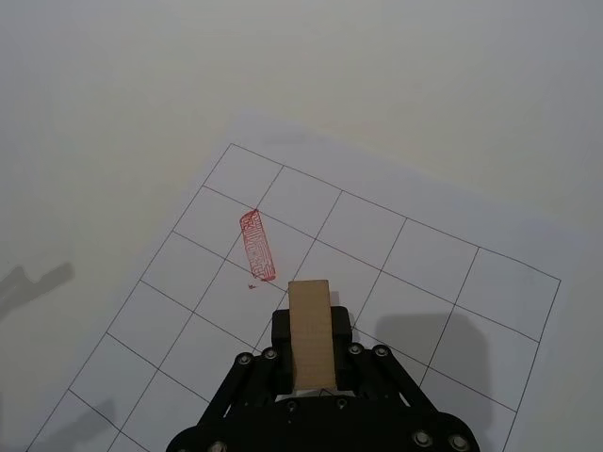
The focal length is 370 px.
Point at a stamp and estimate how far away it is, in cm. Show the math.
Position in the image: (254, 235)
Endpoints: (247, 213), (265, 280)
Span in the image = sqrt((265 - 247)**2 + (280 - 213)**2) = 69 px
Actual span ~ 3.9 cm
Distance from the camera = focal length * actual span / span in the image = 370 * 3.9 / 69 = 20.9 cm
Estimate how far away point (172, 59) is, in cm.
24.9
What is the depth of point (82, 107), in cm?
24.8
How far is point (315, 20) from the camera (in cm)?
24.0
